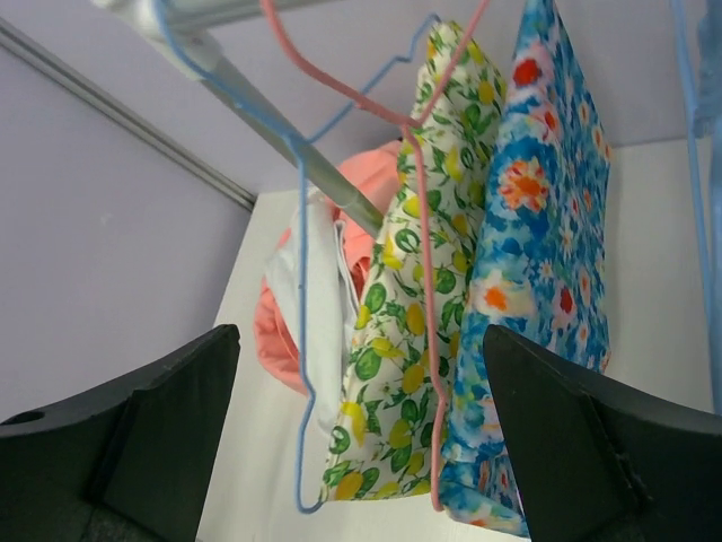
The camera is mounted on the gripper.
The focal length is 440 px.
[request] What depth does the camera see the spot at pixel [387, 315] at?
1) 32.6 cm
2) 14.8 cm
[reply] 1
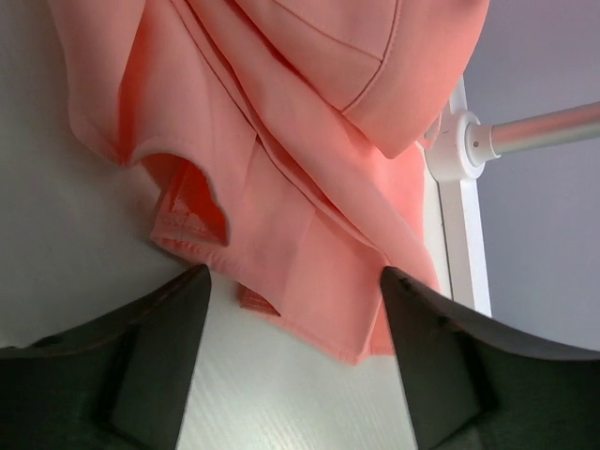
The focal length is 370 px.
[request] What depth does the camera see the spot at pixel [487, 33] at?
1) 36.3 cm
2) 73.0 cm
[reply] 1
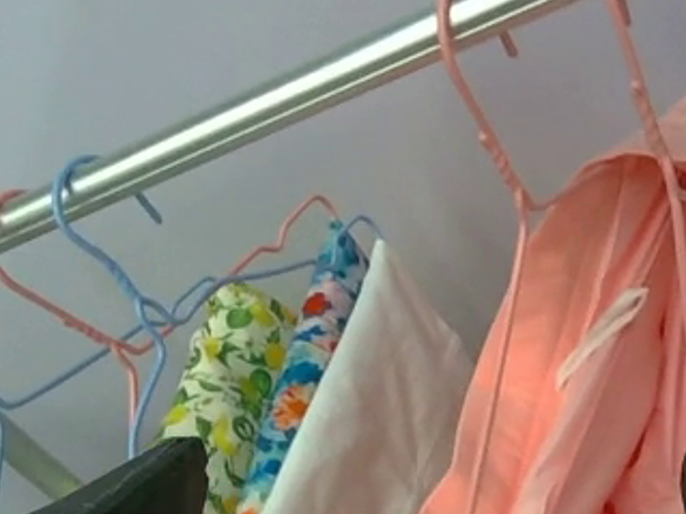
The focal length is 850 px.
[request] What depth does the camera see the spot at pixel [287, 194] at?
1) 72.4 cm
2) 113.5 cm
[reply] 1
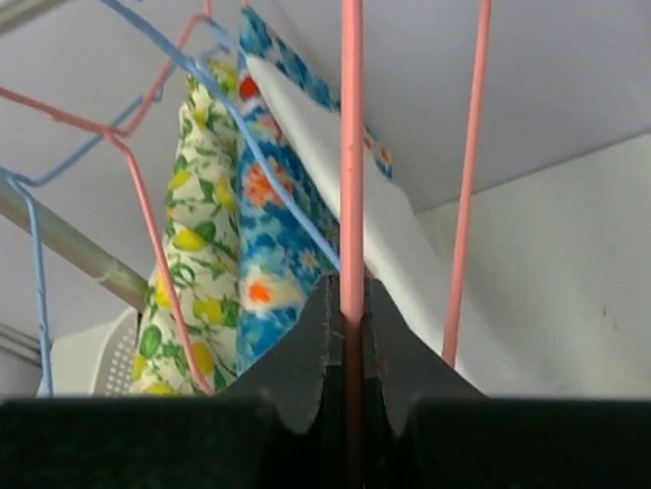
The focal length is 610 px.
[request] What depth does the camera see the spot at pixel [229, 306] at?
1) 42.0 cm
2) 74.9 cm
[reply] 1
